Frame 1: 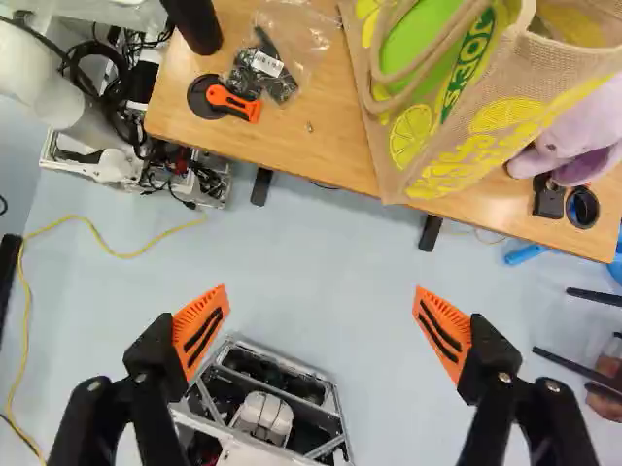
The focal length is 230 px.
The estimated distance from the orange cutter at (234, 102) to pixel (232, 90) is 0.026 meters.
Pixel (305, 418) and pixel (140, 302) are 0.917 meters apart.
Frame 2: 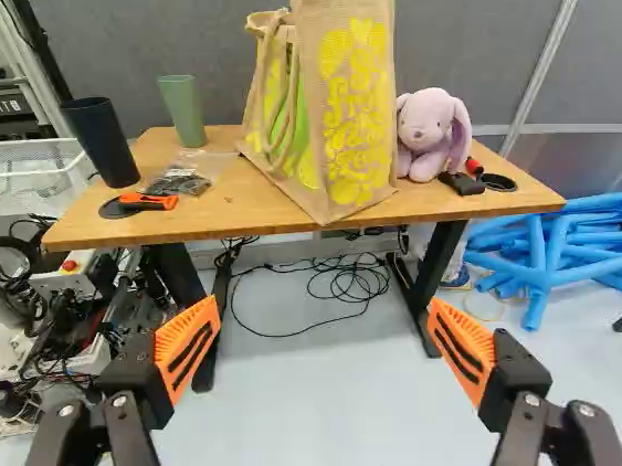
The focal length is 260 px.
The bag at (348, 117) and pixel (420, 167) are 0.268 meters apart.
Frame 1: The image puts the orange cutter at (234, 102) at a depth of 0.440 meters.
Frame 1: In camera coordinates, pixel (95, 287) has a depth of 1.082 meters.
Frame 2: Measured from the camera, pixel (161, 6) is 0.860 meters away.
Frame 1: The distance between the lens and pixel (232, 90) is 0.443 meters.
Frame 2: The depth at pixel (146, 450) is 0.086 meters.
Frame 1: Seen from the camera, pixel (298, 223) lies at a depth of 1.154 meters.
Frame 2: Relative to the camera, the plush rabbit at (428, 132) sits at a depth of 0.553 meters.
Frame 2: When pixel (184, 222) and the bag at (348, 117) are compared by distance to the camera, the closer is the bag at (348, 117).
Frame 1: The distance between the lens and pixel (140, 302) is 1.093 meters.
